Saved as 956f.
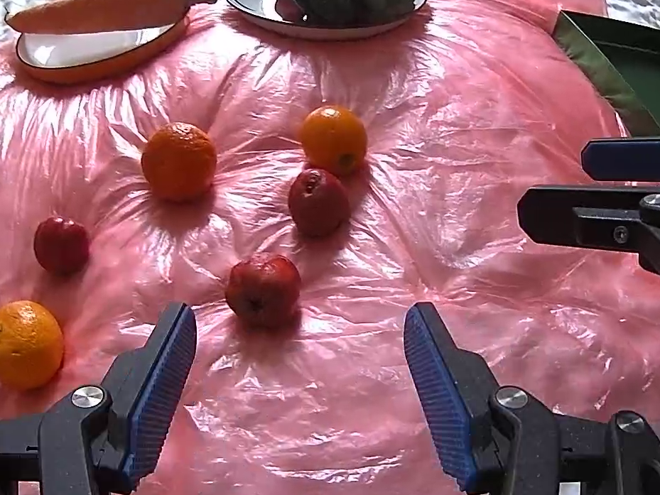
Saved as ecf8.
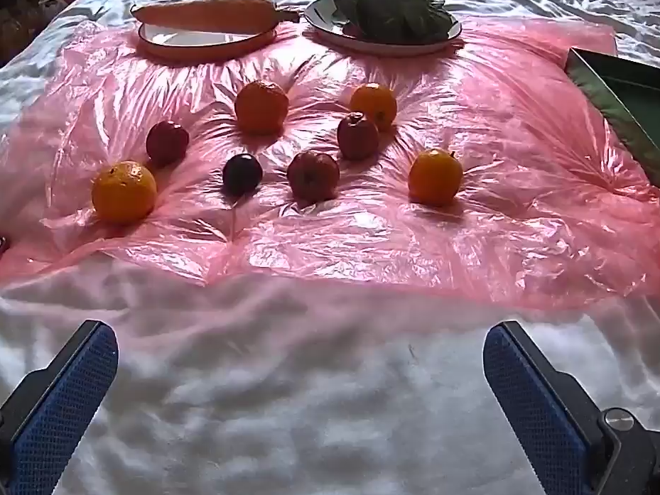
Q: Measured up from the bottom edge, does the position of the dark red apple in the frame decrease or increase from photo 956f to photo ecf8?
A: increase
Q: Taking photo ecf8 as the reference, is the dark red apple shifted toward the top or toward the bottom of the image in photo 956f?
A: toward the bottom
